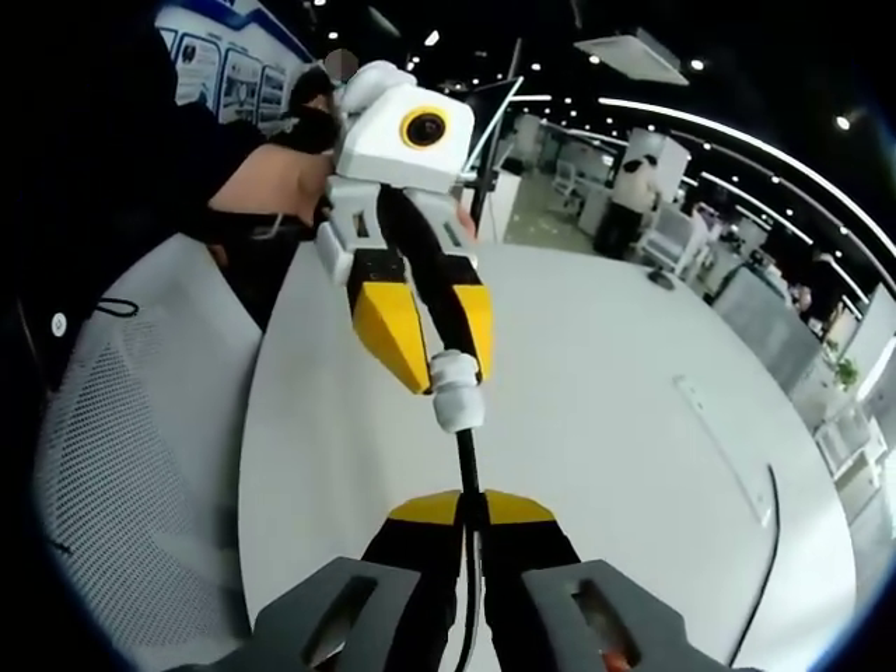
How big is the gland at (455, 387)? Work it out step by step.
True size: about 3.2 cm
Edges: (449, 351), (463, 430)
Apparent size = sqrt((463 - 449)^2 + (430 - 351)^2) = 80 px
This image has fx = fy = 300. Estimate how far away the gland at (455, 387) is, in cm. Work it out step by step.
Depth = focal length * true size / apparent size = 300 * 3.2 / 80 = 12.0 cm
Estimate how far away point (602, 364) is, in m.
0.38
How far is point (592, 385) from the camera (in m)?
0.35
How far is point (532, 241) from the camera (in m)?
2.88
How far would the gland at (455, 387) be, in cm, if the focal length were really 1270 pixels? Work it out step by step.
Depth = focal length * true size / apparent size = 1270 * 3.2 / 80 = 50.8 cm
